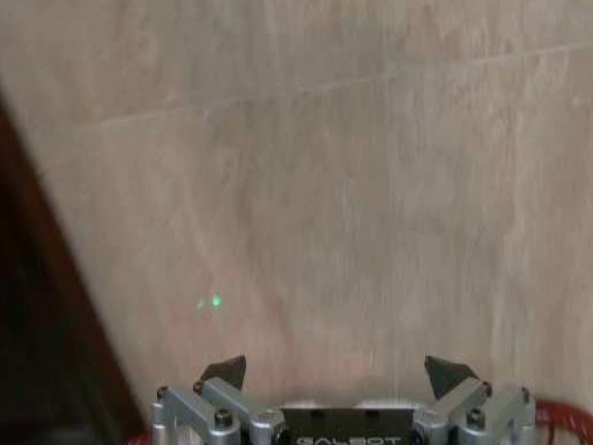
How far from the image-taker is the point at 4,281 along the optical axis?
31.5 centimetres

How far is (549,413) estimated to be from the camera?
32.4 centimetres

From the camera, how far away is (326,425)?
13.8 cm

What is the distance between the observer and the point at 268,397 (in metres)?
0.380
